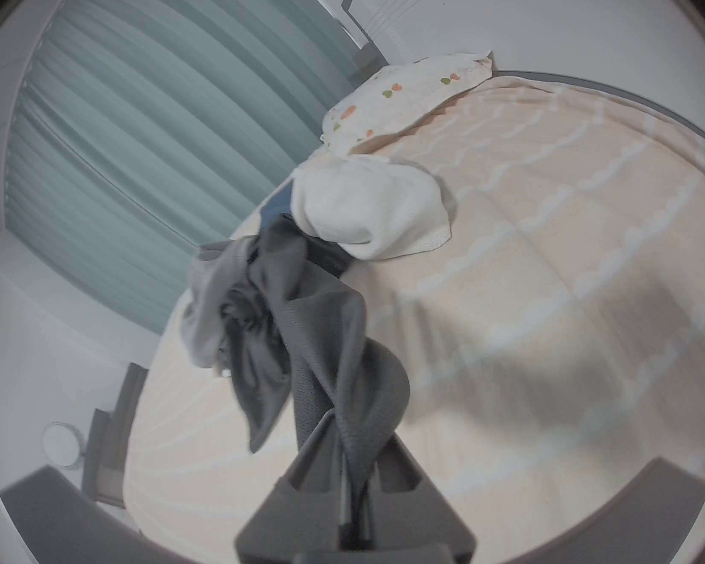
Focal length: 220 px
[INFO] farther from camera (the spot at pixel x=174, y=281 vs the spot at pixel x=274, y=114): The spot at pixel x=174, y=281.
[INFO] nearer the camera, the spot at pixel x=204, y=117 or the spot at pixel x=474, y=276: The spot at pixel x=474, y=276.
[INFO] range to the spot at pixel x=424, y=375: 6.1 in.
[INFO] the spot at pixel x=204, y=117 distance from the spot at pixel x=160, y=234: 37.8 in.
[INFO] farther one between the spot at pixel x=160, y=234 and the spot at pixel x=370, y=163: The spot at pixel x=160, y=234.
[INFO] straight-line distance the spot at pixel x=274, y=114 to the spot at pixel x=474, y=276: 55.1 in.
